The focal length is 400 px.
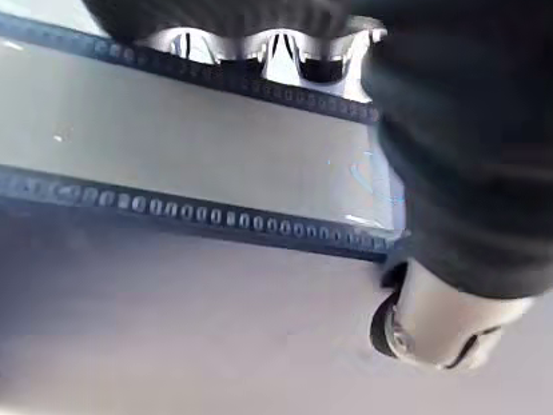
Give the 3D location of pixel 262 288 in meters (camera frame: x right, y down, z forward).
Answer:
(-0.003, 0.020, 0.100)

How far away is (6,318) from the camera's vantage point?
0.437ft

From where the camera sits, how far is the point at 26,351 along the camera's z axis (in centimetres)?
14.7

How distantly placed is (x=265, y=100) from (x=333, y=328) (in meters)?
0.064

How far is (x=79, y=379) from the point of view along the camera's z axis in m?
0.159

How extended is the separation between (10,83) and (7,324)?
0.254 feet

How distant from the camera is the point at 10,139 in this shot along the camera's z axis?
10.3cm

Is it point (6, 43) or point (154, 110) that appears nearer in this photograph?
point (154, 110)

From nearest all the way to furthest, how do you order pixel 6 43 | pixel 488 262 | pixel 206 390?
1. pixel 488 262
2. pixel 6 43
3. pixel 206 390

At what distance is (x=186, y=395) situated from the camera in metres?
0.159

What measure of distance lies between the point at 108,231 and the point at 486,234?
0.083 meters

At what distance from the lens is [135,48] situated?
3.76 inches

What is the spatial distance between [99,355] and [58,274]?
4.6 centimetres

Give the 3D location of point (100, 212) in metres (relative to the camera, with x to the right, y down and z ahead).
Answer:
(-0.041, 0.001, 0.097)

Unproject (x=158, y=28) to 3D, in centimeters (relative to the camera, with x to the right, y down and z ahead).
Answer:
(-2.2, -3.3, 8.1)

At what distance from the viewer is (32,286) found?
120 mm

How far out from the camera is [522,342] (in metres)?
0.133

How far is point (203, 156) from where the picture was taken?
90 mm

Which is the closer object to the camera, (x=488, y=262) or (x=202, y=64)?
(x=488, y=262)

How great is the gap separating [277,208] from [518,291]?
5.2cm

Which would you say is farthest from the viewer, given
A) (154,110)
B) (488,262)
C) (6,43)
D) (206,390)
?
(206,390)

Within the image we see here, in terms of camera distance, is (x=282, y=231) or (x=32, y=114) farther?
(x=32, y=114)

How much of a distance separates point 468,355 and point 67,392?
0.156 metres
